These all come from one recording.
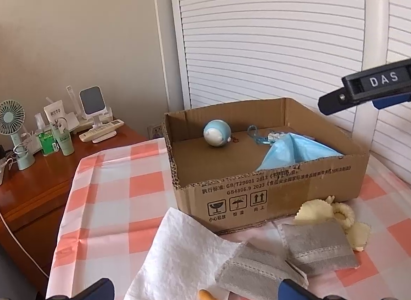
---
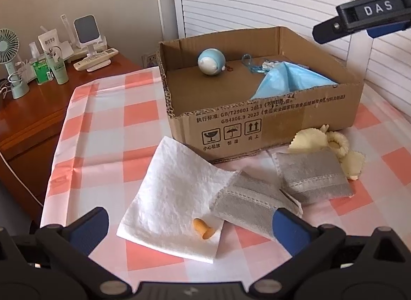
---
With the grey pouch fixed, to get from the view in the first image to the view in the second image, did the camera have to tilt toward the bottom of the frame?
yes
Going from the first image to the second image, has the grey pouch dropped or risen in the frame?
risen
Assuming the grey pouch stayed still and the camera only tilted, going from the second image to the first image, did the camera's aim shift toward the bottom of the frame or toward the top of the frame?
toward the top of the frame
